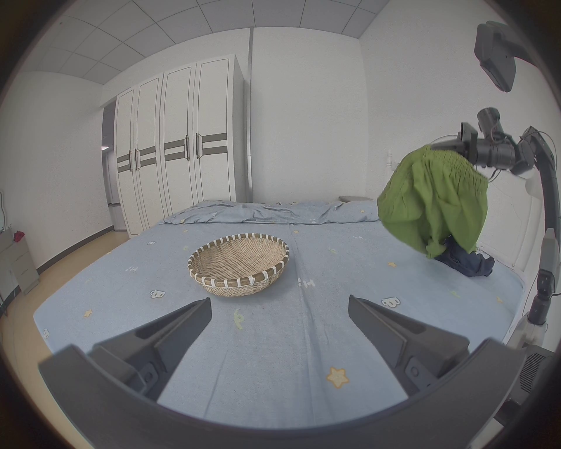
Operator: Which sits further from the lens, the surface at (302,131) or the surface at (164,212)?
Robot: Probably the surface at (302,131).
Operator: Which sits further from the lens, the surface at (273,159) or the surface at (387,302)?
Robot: Probably the surface at (273,159).
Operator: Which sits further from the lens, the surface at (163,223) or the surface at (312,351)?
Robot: Probably the surface at (163,223).
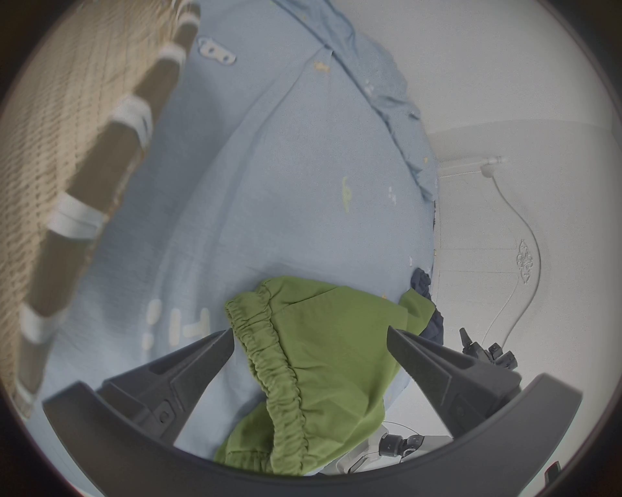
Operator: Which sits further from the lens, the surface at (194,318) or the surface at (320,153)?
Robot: Probably the surface at (320,153).
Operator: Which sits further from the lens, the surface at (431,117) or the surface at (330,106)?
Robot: Probably the surface at (431,117).
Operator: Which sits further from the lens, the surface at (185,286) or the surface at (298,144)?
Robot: Probably the surface at (298,144).
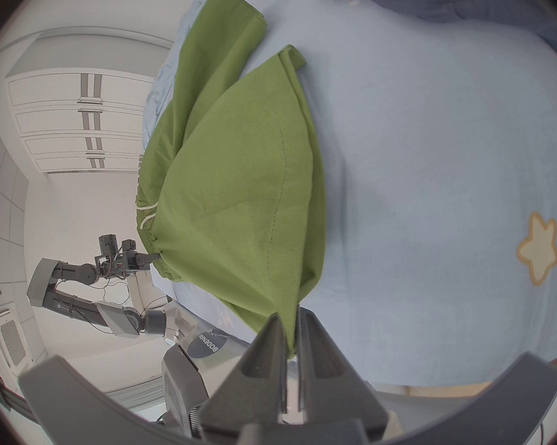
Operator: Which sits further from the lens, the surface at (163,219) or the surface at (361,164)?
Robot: Probably the surface at (163,219).
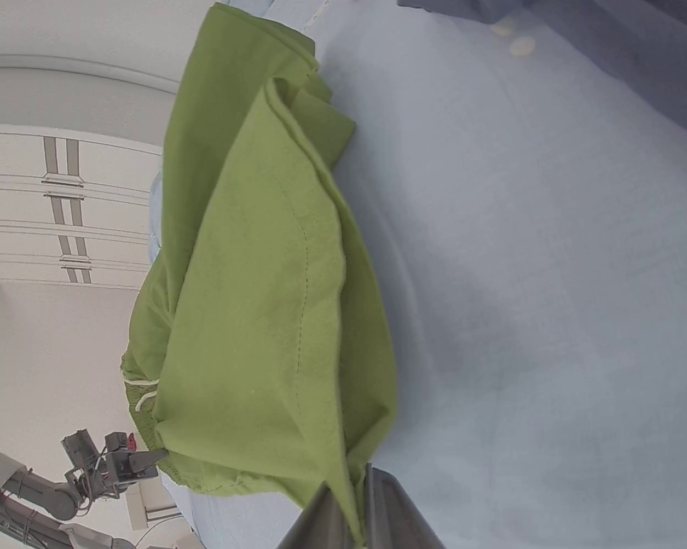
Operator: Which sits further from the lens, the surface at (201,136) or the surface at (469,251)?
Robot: Probably the surface at (201,136).
